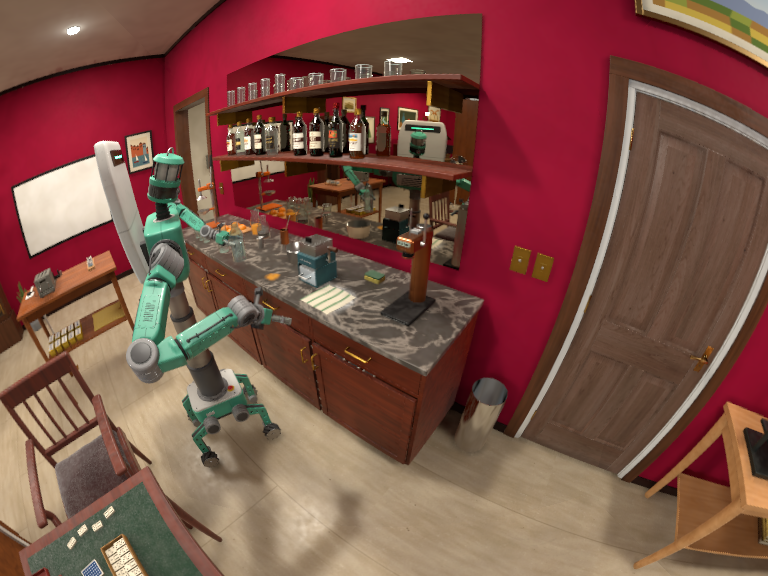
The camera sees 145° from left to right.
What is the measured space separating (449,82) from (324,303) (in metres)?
1.10

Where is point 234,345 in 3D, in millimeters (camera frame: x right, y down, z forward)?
(-1290, 496, 2378)

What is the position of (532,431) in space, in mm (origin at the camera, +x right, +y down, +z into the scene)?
(936, 905, 1614)

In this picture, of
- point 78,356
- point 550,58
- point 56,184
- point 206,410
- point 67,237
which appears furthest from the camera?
point 67,237

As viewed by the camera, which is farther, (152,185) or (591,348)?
(591,348)

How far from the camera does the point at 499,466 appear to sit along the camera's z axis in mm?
1518

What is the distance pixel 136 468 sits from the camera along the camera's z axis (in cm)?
90.9

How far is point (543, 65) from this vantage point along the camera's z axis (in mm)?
861

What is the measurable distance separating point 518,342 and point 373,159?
3.910ft

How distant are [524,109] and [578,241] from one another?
0.59 metres

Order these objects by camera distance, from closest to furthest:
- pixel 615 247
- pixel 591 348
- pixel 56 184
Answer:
pixel 615 247 → pixel 591 348 → pixel 56 184

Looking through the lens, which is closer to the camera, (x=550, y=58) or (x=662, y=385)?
(x=550, y=58)

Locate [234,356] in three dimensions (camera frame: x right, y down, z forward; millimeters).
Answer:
(-1234, 566, 2263)

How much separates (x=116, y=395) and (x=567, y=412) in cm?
322.9

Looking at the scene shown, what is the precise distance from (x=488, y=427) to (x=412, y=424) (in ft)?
1.57

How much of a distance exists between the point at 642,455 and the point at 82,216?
602.6 cm

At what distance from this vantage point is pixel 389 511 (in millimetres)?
1299

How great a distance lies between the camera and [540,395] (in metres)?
1.48

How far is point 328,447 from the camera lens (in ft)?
5.38

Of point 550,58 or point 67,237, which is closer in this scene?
point 550,58

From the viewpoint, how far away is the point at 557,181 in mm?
1047

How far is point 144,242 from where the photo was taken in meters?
0.89

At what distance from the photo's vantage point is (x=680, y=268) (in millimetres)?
833
